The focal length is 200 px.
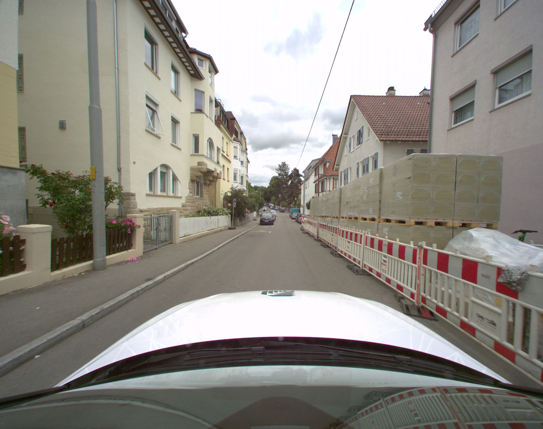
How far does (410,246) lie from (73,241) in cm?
696

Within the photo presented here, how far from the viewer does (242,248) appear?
29.7ft

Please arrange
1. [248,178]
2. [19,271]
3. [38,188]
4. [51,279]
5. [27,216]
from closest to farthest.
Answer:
[19,271], [51,279], [27,216], [38,188], [248,178]

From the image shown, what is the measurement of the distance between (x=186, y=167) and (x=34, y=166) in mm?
8745

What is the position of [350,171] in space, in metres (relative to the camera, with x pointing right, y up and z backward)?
(7.40, 4.10, -20.06)

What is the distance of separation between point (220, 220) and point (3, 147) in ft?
38.8

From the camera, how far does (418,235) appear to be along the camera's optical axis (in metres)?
3.90

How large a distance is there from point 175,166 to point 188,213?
3399 mm

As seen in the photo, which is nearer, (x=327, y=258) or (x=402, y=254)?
(x=402, y=254)

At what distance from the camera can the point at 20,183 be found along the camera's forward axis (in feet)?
16.9

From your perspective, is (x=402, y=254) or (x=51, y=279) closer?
(x=402, y=254)

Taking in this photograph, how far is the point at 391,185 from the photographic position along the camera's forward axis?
14.9ft

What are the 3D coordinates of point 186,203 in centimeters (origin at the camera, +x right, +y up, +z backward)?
(-627, 69, -1433)

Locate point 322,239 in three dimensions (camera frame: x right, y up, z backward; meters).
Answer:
(2.49, -1.35, -10.77)

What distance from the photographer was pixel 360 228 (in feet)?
20.2

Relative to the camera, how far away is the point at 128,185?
350 inches

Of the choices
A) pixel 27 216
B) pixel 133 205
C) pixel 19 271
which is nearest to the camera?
pixel 19 271

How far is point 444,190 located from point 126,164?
36.1ft

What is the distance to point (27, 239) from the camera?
3.75 m

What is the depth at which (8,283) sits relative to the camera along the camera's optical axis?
344cm

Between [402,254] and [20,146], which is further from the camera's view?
[20,146]

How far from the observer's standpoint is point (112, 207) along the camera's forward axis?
9.00 meters

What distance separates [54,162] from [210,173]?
9463 mm
